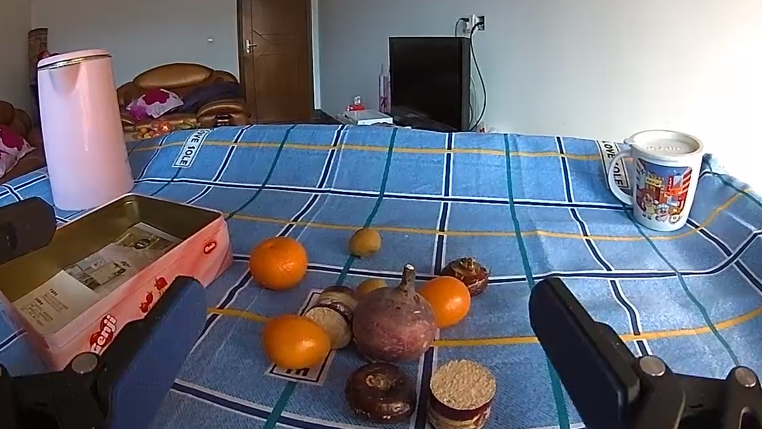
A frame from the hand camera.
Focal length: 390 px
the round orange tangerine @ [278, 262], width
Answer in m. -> 0.047
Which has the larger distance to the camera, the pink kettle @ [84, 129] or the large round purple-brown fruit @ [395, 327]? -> pink kettle
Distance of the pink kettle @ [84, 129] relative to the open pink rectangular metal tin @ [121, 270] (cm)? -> 23.9
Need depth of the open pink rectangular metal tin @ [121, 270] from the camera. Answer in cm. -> 30.3
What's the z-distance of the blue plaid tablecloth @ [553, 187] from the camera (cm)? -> 44.2
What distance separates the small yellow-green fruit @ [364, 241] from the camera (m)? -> 0.339
